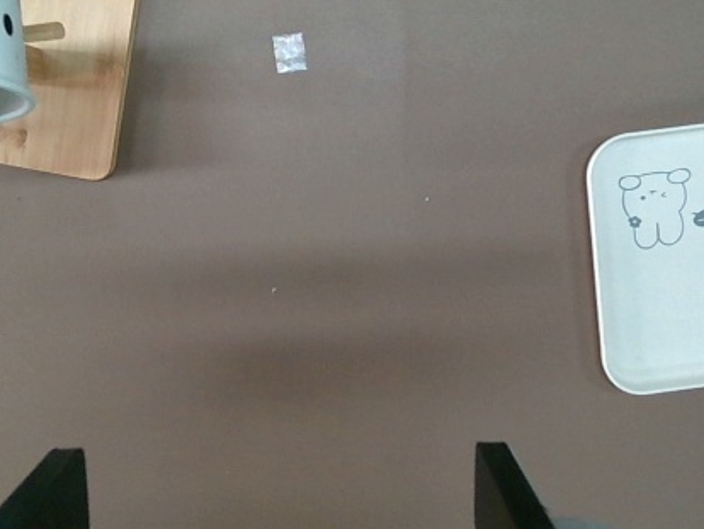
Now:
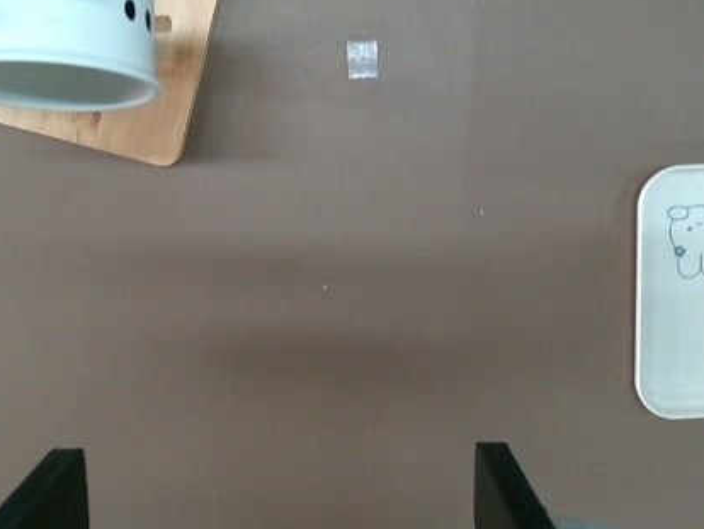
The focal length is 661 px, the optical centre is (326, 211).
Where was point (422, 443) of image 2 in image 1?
[389, 441]
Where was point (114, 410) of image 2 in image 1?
[71, 435]
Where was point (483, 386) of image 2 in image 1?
[446, 378]
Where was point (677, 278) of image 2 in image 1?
[635, 249]
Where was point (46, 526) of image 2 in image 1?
on the gripper
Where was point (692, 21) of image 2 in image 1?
out of view
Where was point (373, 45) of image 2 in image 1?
[299, 37]
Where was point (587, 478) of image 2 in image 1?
[562, 464]
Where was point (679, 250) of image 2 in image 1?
[634, 221]
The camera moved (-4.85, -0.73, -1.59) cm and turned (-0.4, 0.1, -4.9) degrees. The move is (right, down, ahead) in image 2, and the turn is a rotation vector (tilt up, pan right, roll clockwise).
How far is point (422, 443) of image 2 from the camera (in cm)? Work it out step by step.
In image 1: (389, 441)
Lens distortion: small
With the camera's turn undone = (389, 441) rotated by (0.4, -0.1, 4.9) degrees = (368, 440)
Parallax in x = 368 - 422 = -54 px
Pixels from centre = 368 - 326 = 42 px
Depth = (focal length * move right - pixels from centre * move ahead) / parallax = (661 * (-4.85) - 42 * (-1.59)) / (-54) = (-3205.85 - (-66.78)) / (-54) = -3139.07 / (-54) = 58.1 cm
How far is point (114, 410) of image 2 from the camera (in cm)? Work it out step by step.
In image 1: (71, 435)
Lens distortion: small
With the camera's turn undone = (71, 435) rotated by (0.4, -0.1, 4.9) degrees = (52, 407)
Parallax in x = 52 - 114 = -62 px
Pixels from centre = 52 - 326 = -274 px
Depth = (focal length * move right - pixels from centre * move ahead) / parallax = (661 * (-4.85) - (-274) * (-1.59)) / (-62) = (-3205.85 - 435.66) / (-62) = -3641.51 / (-62) = 58.7 cm
